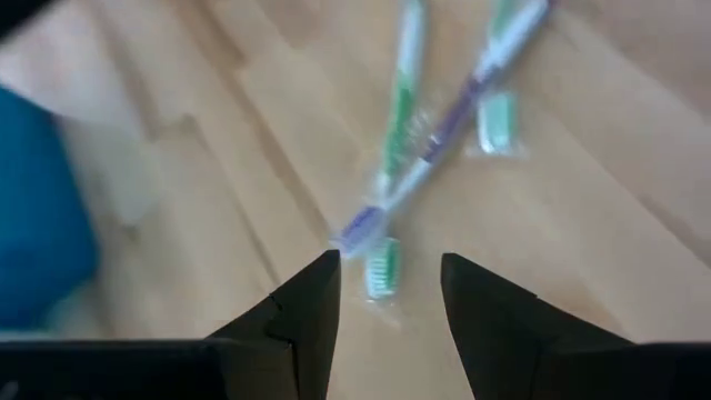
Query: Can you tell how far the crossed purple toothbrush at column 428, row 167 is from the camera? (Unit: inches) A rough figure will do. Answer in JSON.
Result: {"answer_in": 8}
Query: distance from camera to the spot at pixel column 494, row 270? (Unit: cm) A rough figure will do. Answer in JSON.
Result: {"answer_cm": 18}
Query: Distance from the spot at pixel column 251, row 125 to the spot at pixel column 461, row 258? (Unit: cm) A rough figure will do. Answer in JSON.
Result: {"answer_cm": 19}
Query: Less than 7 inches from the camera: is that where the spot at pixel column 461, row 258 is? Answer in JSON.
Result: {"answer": true}
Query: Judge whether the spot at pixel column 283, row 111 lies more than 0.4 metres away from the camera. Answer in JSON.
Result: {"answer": false}
